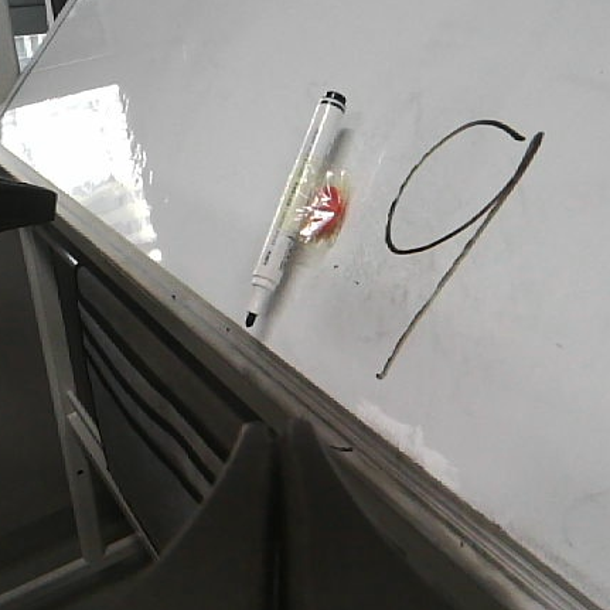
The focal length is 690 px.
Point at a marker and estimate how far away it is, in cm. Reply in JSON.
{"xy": [321, 133], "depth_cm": 37.5}
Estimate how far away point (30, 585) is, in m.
1.25
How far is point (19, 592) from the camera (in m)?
1.24
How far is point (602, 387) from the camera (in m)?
0.24
